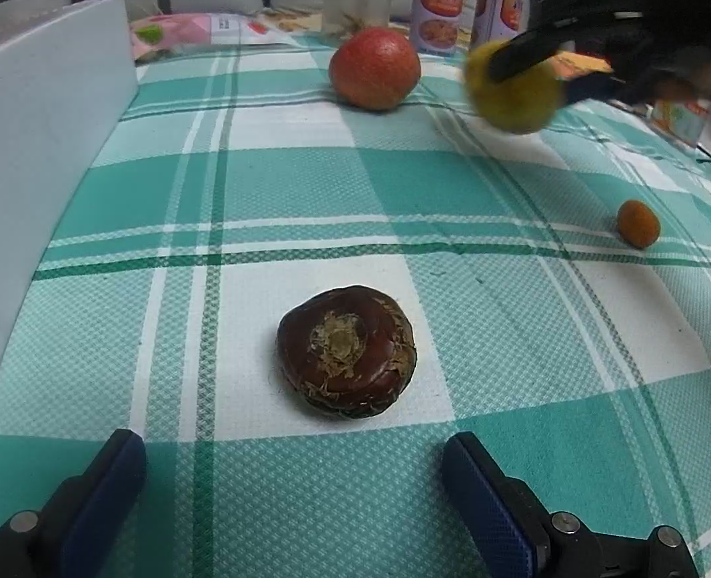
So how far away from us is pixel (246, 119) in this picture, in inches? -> 10.4 in
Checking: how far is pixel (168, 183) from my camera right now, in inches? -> 7.9 in
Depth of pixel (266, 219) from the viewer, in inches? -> 7.3 in
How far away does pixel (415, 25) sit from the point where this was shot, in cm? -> 45.3 cm
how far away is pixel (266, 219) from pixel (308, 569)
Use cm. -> 14.5 cm
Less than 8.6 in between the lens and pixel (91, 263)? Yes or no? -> Yes
